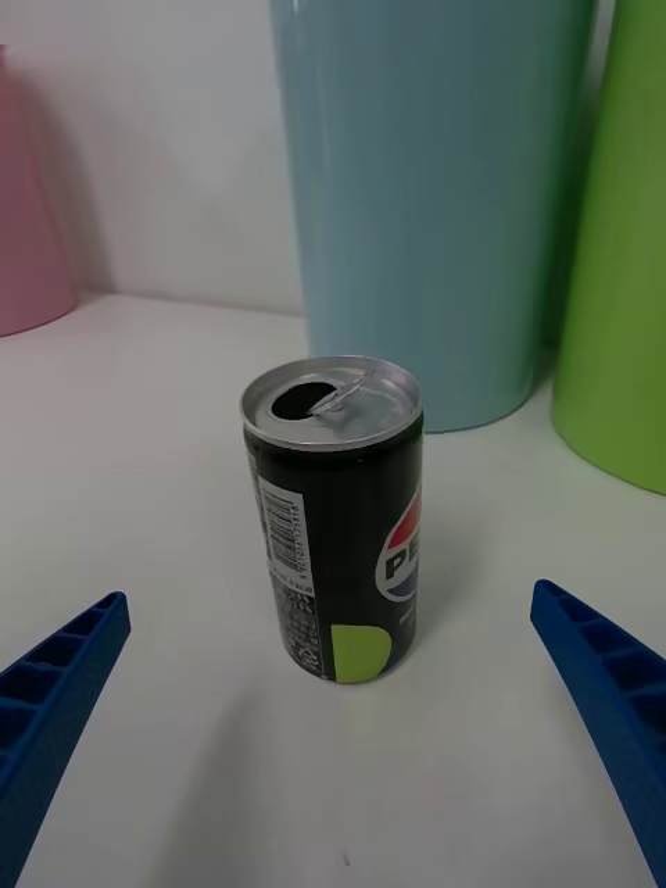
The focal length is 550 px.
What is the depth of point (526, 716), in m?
0.178
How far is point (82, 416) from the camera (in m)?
0.369
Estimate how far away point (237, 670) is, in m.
0.201
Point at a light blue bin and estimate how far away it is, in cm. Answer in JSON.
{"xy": [430, 196], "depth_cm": 24.6}
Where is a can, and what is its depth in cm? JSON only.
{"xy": [339, 521], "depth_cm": 14.7}
